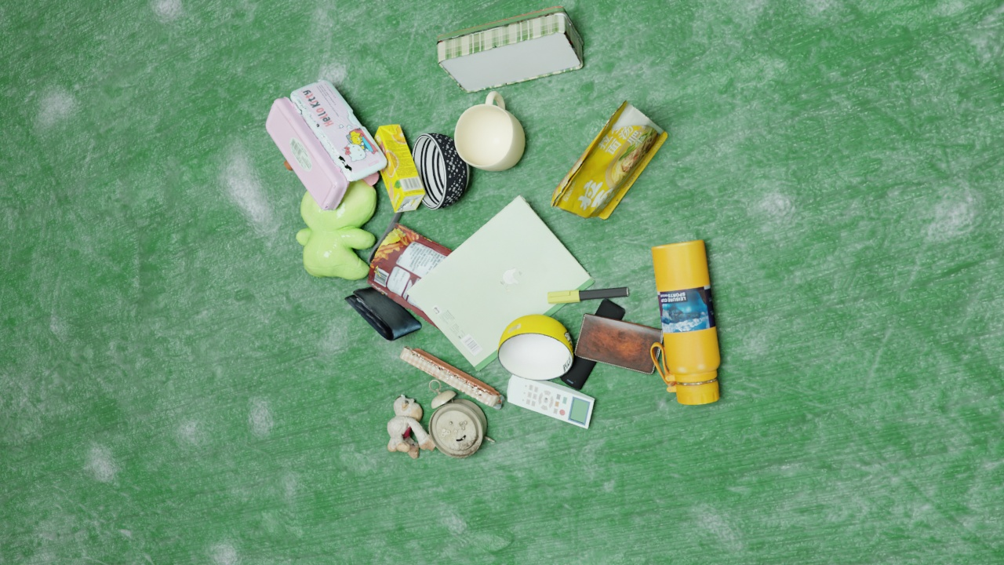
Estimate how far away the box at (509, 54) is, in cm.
109.0
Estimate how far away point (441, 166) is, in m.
1.13
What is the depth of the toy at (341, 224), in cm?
123.1
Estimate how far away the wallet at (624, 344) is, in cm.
109.8
